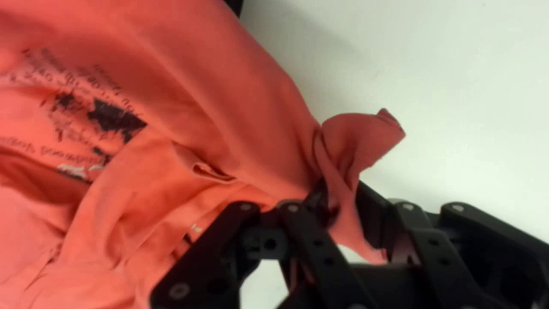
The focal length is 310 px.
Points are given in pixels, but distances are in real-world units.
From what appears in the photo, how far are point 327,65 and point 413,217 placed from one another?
6.27 inches

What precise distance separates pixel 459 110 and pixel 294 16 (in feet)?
0.52

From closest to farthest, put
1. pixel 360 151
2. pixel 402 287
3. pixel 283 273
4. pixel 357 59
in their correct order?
pixel 402 287 → pixel 283 273 → pixel 360 151 → pixel 357 59

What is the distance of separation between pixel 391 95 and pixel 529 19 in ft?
0.36

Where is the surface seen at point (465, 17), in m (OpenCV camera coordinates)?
(0.141, -0.102, 0.233)

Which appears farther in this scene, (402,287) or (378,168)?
(378,168)

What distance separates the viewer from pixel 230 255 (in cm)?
10.0

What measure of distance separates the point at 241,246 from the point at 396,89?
203 millimetres

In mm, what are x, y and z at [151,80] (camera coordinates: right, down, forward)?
(-68, -41, 172)

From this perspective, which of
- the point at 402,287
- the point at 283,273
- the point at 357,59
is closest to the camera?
the point at 402,287

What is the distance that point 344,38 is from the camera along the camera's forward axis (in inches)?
9.38

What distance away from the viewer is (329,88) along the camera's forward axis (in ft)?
0.83

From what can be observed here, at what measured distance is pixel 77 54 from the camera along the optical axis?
0.17m

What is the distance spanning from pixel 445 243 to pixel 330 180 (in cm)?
5.9

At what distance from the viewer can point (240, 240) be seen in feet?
0.35

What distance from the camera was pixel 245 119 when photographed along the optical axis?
15.1 centimetres

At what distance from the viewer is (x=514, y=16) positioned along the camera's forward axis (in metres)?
0.23

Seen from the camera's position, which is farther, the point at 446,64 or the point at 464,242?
the point at 446,64

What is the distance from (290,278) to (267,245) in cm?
1.8

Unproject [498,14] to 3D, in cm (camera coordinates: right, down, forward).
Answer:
(16.5, -10.4, 23.3)

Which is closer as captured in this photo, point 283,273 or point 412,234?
point 412,234

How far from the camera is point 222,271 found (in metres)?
0.09

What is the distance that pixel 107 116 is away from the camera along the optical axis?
0.19 metres
